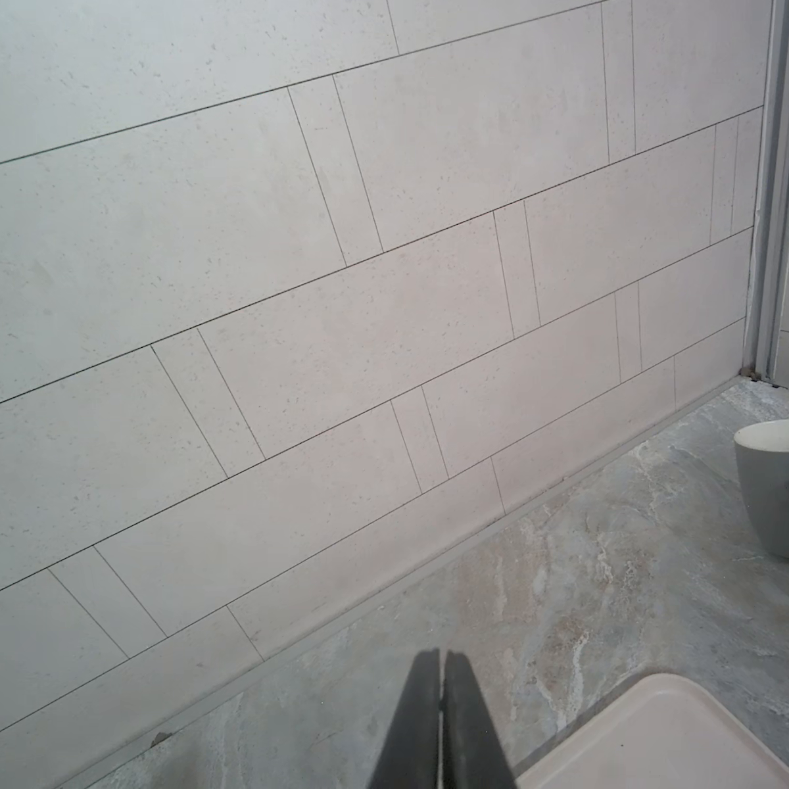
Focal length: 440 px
EE-frame delta to the beige tray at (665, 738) ... Right 17 cm, down 25 cm, forward 13 cm.
